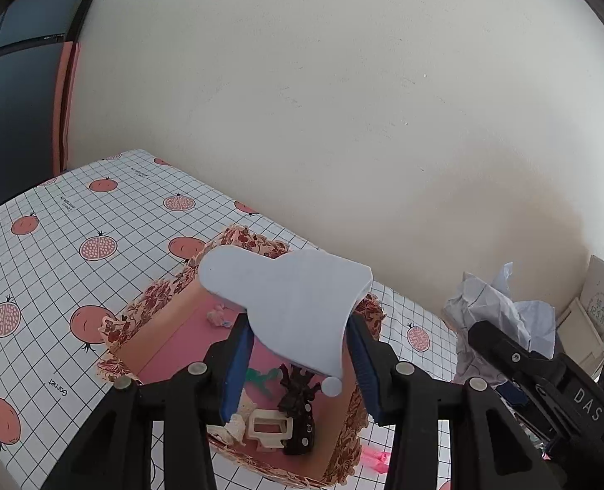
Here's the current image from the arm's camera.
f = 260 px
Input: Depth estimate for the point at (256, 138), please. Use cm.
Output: I'd say 57.7 cm.
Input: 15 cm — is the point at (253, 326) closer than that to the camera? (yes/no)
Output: yes
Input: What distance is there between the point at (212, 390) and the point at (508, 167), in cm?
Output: Straight line: 61.8 cm.
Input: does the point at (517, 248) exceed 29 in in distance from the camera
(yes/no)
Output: no
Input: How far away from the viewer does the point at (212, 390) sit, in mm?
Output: The depth is 69 mm.
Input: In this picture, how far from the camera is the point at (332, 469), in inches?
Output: 6.2 in or so.
